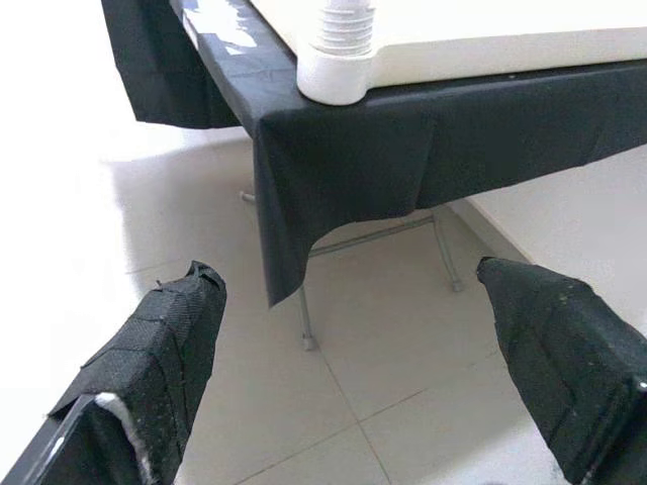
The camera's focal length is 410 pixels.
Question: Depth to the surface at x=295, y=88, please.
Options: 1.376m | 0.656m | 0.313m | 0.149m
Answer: 0.313m

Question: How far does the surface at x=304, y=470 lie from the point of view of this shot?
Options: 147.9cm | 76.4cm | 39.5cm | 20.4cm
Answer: 76.4cm

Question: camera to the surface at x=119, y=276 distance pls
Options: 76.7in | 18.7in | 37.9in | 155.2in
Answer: 37.9in

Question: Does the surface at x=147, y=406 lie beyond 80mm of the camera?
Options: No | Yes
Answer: No

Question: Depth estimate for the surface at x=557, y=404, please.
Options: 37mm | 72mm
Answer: 72mm

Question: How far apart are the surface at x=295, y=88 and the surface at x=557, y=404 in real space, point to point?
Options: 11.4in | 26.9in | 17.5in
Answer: 11.4in

